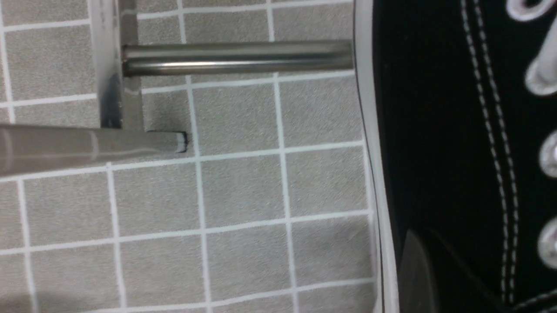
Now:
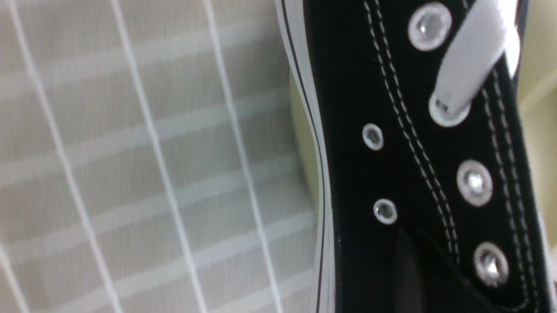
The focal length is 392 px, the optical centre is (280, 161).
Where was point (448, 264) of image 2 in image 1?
on the gripper
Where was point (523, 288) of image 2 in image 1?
on the gripper
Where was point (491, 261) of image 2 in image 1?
on the gripper
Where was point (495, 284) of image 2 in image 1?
on the gripper
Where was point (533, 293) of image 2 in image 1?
on the gripper
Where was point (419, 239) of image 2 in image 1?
on the gripper
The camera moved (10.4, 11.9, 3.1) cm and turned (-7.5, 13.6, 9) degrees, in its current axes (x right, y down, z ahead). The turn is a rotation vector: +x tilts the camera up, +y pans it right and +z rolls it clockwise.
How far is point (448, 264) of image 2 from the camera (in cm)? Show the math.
Match in image 1: it moves with the camera, so can't triangulate
Depth by eye ~ 9.5 cm
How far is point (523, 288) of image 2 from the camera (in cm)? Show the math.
Match in image 1: it moves with the camera, so can't triangulate
Depth by eye ~ 8.4 cm
